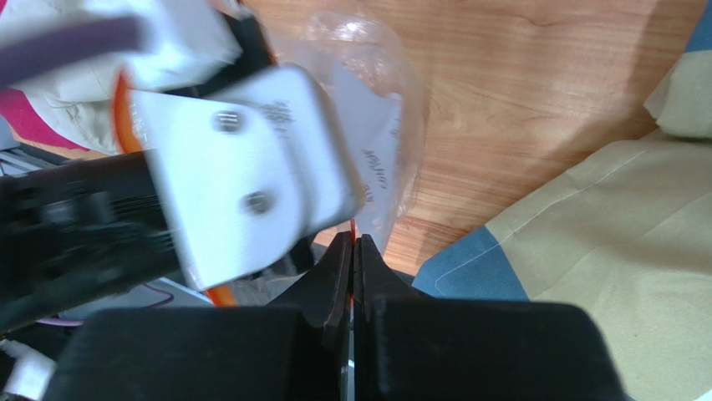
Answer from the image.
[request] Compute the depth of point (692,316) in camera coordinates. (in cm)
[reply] Depth: 16.8 cm.
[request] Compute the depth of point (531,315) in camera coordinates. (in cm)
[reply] Depth: 3.3 cm.
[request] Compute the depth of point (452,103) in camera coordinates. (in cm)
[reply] Depth: 29.9 cm.
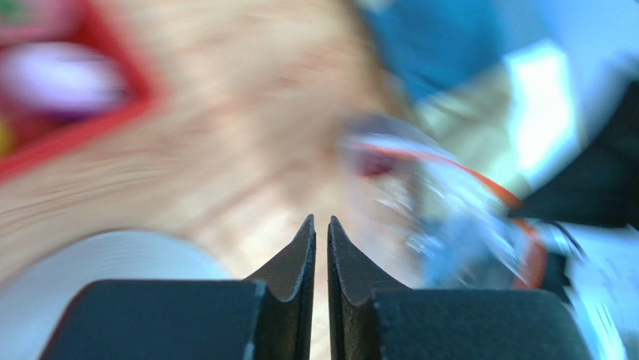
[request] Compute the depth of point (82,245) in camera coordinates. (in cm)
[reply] Depth: 28.1 cm.
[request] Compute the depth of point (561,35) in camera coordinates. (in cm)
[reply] Depth: 52.7 cm.
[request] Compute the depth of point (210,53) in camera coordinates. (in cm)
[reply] Depth: 38.0 cm.
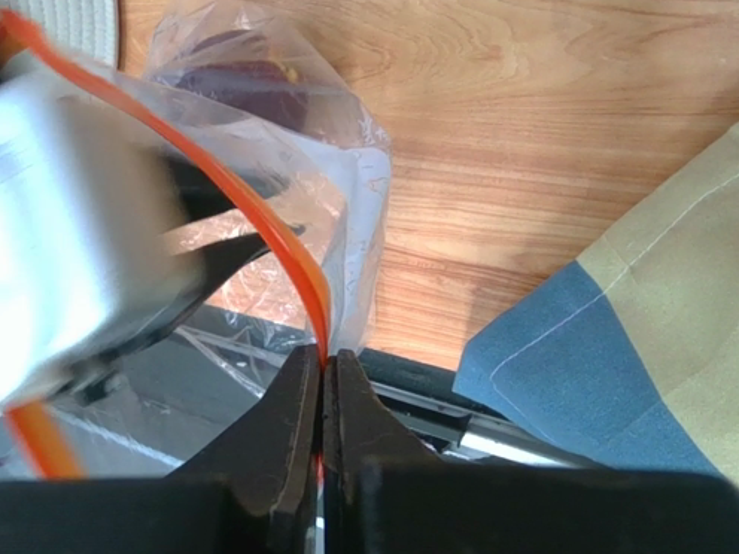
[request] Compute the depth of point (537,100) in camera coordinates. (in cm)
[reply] Depth: 28.2 cm.
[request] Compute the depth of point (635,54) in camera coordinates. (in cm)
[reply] Depth: 25.9 cm.
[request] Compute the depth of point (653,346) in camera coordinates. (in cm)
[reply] Depth: 22.5 cm.
